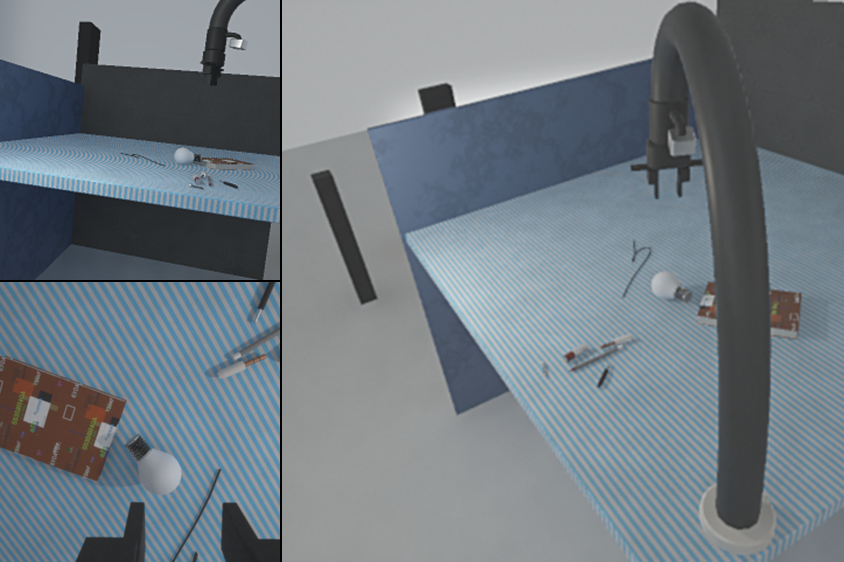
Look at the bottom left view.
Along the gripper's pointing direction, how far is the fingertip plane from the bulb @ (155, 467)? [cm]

About 21 centimeters

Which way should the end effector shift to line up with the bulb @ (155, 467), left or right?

Left

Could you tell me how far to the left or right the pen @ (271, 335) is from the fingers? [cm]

Right: 13 centimeters

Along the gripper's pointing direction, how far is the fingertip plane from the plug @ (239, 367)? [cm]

About 24 centimeters

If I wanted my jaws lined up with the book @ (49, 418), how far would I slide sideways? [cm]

Left: 15 centimeters

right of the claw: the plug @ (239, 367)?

Yes

